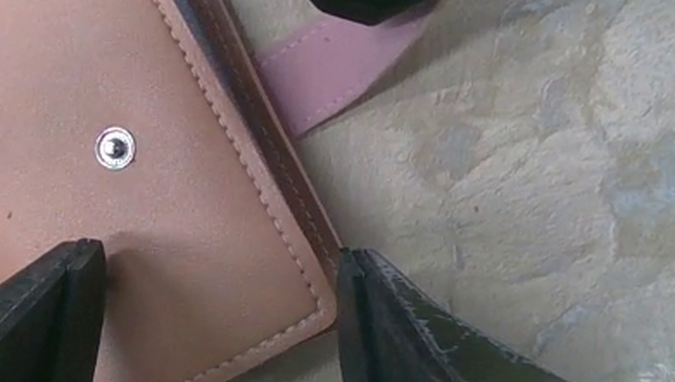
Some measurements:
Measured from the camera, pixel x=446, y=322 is eleven centimetres away.
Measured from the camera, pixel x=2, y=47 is fifteen centimetres away.
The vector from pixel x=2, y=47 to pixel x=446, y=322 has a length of eleven centimetres.
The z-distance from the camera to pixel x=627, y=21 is sixteen centimetres.
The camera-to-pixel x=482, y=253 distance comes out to seventeen centimetres.
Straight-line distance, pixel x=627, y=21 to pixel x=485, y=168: four centimetres.
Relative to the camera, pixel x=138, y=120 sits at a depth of fifteen centimetres.
